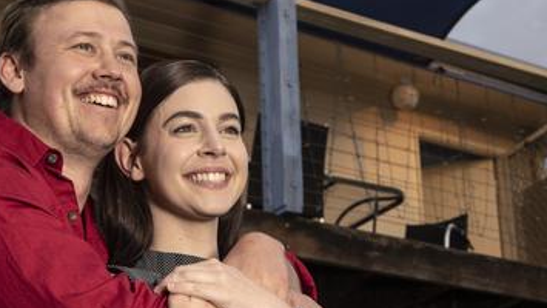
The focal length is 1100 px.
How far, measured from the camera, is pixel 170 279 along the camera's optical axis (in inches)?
75.0

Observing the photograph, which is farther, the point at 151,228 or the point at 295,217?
the point at 295,217

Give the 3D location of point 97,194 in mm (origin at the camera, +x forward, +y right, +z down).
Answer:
(2394, -375, 87)

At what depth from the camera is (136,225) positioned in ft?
7.53

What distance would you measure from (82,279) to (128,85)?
503mm

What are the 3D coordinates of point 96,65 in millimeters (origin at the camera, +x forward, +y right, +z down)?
(2107, -334, -168)

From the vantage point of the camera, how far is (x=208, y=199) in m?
2.24

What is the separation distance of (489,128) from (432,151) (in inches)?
25.4

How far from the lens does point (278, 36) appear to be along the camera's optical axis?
508 cm

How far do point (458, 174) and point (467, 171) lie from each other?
0.10 m

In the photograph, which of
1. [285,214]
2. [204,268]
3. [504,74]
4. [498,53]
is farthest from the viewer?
[498,53]

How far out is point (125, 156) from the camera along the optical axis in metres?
2.38

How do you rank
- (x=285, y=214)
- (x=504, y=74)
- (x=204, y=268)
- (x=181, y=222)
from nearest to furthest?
1. (x=204, y=268)
2. (x=181, y=222)
3. (x=285, y=214)
4. (x=504, y=74)

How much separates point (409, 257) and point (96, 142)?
3154 millimetres

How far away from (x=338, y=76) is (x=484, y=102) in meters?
1.66

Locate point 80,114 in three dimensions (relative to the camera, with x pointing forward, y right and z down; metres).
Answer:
(2.07, -0.35, -0.07)

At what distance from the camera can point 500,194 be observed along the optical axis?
10.6 meters

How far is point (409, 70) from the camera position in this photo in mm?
9788

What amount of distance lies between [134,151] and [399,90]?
745cm

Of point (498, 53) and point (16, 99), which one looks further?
point (498, 53)

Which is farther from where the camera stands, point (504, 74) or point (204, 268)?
point (504, 74)

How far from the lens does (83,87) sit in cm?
207

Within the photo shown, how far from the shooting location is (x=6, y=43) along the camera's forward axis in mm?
2159
